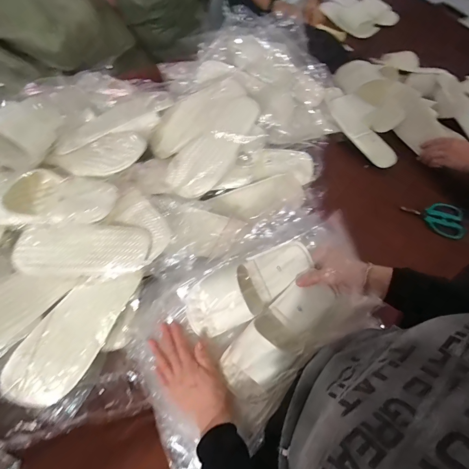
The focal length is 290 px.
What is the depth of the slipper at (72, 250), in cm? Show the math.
Edges: (12, 250), (150, 250)
Actual size across the line of sight ≈ 22.7 cm
Size in the image = 150 - 12 = 138 px
Depth = focal length * actual size / size in the image = 290 * 22.7 / 138 = 47.7 cm
